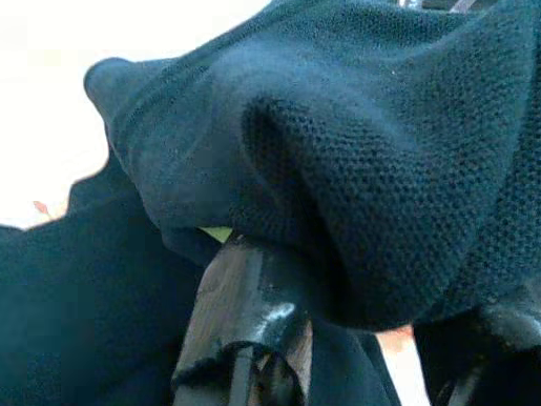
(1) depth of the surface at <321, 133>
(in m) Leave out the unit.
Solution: 0.053
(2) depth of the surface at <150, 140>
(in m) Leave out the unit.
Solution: 0.106
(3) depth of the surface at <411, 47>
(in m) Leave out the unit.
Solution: 0.086
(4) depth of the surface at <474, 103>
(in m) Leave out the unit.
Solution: 0.053
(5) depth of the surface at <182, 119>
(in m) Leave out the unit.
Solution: 0.098
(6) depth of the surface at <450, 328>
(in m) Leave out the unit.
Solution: 0.059
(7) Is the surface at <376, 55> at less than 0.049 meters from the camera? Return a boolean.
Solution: false
